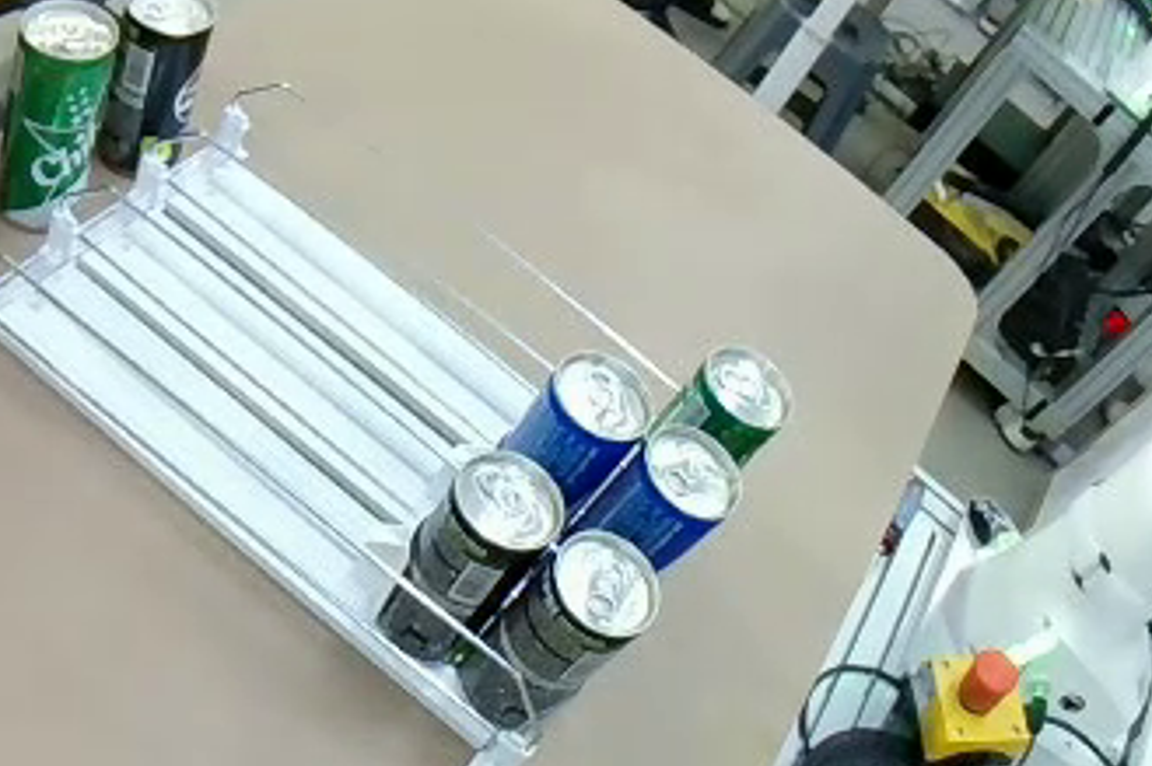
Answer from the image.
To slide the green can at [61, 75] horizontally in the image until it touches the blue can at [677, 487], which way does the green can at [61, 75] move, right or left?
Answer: Right.
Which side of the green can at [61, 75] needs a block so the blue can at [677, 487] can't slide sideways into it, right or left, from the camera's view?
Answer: Right.
